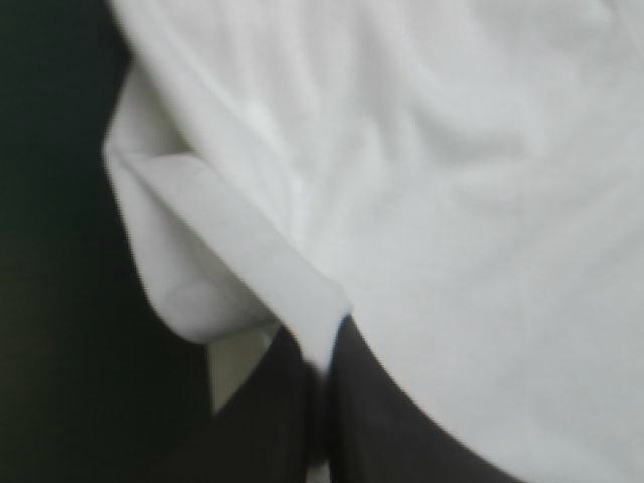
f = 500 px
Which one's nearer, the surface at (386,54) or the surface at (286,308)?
The surface at (286,308).
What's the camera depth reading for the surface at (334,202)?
18.6 centimeters.
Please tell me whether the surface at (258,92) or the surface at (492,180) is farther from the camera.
The surface at (492,180).
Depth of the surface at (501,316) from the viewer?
20.7 centimeters.
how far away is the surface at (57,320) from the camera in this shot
17.1 centimeters.
